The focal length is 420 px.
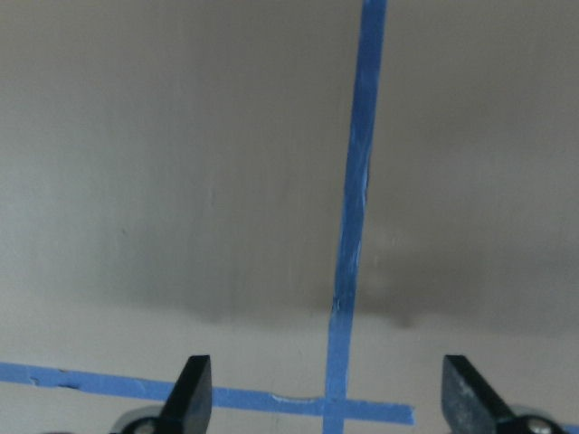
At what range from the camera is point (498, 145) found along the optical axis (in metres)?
0.176

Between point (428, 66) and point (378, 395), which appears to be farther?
point (378, 395)

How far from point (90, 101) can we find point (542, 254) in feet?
0.678

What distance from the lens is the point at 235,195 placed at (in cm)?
18.4

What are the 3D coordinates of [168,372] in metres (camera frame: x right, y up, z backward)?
(-0.058, -0.073, -0.198)

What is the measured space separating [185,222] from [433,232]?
0.359 feet

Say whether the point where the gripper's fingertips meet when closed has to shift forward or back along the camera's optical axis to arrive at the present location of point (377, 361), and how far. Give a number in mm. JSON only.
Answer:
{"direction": "forward", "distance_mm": 32}

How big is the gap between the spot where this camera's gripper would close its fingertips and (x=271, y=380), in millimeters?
46

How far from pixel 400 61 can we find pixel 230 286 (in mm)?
121

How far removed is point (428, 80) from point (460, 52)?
0.017 meters

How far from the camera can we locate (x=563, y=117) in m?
0.173

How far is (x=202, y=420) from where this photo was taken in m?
0.133

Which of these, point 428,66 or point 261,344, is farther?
point 261,344

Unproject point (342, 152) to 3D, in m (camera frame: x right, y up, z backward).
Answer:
(0.022, 0.028, -0.179)

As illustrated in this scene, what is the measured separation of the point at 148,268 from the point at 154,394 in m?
0.062

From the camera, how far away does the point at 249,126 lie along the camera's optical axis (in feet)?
0.589

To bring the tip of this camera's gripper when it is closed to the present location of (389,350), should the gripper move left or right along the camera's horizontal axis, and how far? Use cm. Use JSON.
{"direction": "right", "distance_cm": 3.2}

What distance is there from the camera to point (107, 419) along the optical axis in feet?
0.667

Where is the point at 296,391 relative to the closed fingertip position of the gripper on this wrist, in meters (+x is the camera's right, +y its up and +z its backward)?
(-0.010, -0.024, -0.036)

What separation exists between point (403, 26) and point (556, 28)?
0.203 feet

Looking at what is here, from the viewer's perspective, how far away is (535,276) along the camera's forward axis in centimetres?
18.3

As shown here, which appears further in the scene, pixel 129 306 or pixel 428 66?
pixel 129 306

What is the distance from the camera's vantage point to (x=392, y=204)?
0.181m

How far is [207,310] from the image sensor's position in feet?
0.633

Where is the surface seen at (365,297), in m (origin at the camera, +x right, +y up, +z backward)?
(0.033, -0.035, -0.188)
